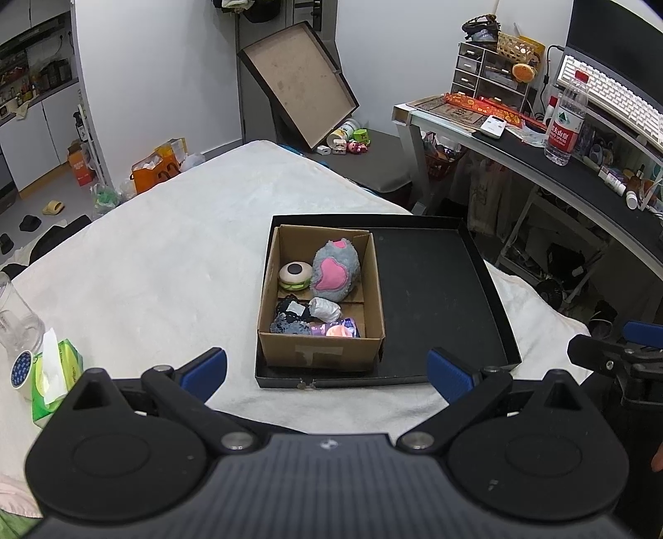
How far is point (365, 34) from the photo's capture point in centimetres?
93.9

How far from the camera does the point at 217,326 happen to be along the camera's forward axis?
47.4 centimetres

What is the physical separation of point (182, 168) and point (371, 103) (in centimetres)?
105.3

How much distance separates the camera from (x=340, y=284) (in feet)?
1.497

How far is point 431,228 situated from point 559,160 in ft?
1.127

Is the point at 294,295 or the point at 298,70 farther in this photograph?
the point at 298,70

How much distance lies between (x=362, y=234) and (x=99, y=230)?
2.190 ft

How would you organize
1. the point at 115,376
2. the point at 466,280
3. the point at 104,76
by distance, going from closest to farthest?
the point at 115,376
the point at 466,280
the point at 104,76

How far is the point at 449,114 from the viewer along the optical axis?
597 mm

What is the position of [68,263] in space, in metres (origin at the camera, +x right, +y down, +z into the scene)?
(-0.635, -0.035, 0.554)

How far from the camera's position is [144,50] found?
105.1 centimetres

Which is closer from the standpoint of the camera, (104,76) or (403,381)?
(403,381)

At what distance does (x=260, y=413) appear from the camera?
383mm

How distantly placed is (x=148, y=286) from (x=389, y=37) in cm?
115.3

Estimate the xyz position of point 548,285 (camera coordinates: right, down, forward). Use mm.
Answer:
(680, 25, 770)

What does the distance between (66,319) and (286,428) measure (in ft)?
1.644

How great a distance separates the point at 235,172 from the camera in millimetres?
809

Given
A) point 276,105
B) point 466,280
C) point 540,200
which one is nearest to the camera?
point 466,280

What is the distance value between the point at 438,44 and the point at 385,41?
0.225 metres

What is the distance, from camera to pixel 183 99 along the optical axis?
1.407 metres

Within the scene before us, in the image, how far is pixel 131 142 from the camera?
1321mm

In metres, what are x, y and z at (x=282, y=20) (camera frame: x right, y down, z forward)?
(-0.223, -1.283, 1.125)

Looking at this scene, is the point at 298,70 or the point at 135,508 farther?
the point at 298,70
